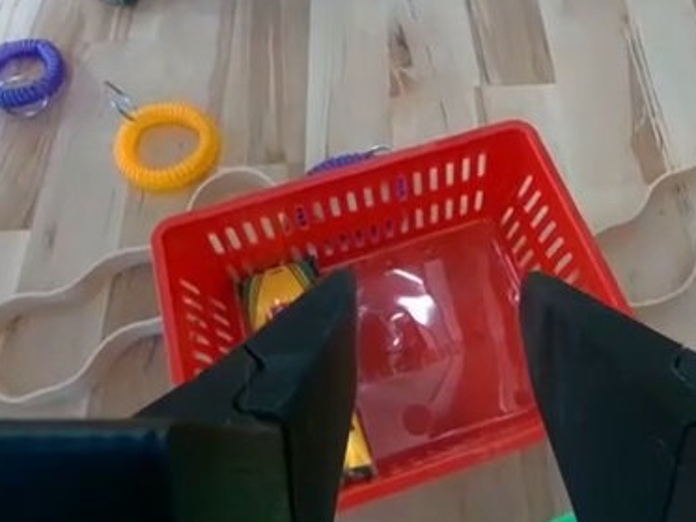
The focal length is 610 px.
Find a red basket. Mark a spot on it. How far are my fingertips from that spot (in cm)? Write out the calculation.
Where the fingertips would meet: pixel (439, 306), depth ~ 11.0 cm
Red basket: pixel (446, 217), depth ~ 27.3 cm
Forward = object depth - fingertip depth = 27.3 - 11.0 = 16.3 cm
Right of the fingertips ~ 1.9 cm
Down from the fingertips ~ -1.2 cm
Straight-line distance = sqrt(forward**2 + right**2 + down**2) = sqrt(16.3**2 + 1.9**2 + (-1.2)**2) = 16.5 cm
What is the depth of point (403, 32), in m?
0.342
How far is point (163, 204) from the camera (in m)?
0.294
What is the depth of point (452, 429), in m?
0.237
